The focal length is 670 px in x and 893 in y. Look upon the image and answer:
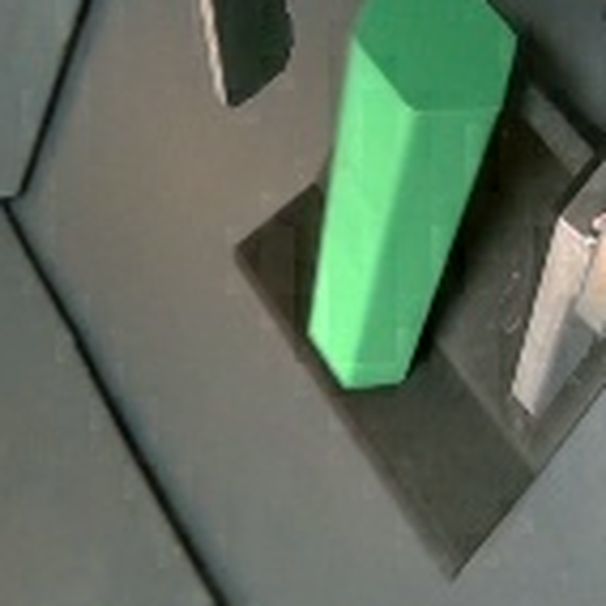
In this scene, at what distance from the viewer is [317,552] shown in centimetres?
28.6

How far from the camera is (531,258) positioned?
0.217m

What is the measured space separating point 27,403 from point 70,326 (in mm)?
40

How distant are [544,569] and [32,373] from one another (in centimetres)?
26.9

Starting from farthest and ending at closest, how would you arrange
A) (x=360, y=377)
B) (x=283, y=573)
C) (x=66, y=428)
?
(x=66, y=428) > (x=283, y=573) > (x=360, y=377)

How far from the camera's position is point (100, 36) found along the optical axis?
0.348m

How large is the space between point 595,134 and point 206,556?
23.1cm

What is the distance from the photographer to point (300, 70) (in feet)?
0.907

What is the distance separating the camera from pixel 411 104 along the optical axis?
14.5cm

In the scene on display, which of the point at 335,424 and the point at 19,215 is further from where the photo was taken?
the point at 19,215

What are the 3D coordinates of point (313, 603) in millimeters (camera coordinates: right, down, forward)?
(5, 99, 289)

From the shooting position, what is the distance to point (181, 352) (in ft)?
1.076

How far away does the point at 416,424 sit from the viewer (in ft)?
0.744

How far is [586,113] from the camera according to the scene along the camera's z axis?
0.692 feet

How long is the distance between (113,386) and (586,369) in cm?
24.5

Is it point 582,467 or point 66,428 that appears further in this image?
point 66,428

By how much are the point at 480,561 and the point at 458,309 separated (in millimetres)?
71

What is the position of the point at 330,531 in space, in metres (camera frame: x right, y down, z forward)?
(0.012, 0.073, 0.281)

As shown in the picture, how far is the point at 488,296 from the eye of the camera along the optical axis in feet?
0.746

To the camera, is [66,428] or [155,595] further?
[66,428]

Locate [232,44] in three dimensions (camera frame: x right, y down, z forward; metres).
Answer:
(-0.016, -0.046, 0.160)

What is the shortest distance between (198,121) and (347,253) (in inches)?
5.64

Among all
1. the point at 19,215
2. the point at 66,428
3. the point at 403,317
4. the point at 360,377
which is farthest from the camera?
the point at 19,215
